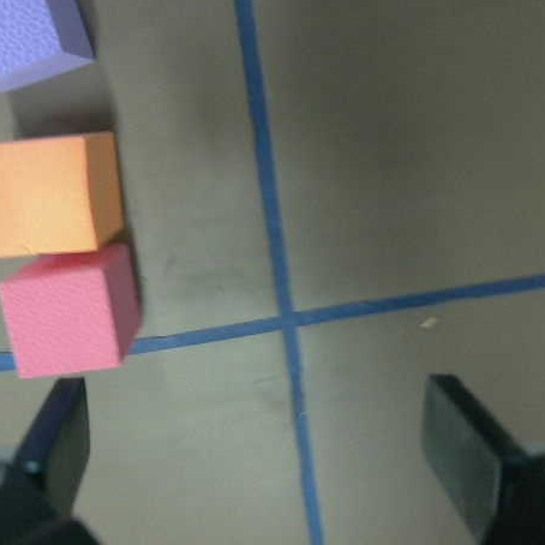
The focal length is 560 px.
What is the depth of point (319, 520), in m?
0.41
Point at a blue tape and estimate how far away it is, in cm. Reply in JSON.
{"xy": [251, 59], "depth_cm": 32.0}
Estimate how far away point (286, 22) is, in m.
0.31
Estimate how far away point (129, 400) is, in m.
0.39
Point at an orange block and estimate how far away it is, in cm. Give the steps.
Location: (49, 191)
Edges: (41, 138), (53, 253)
Span in the image = √((53 − 41)² + (253 − 138)²) = 116 px
True span ≈ 5.9 cm
Depth = focal length × true span ÷ span in the image = 560 × 5.9 ÷ 116 = 28.5 cm
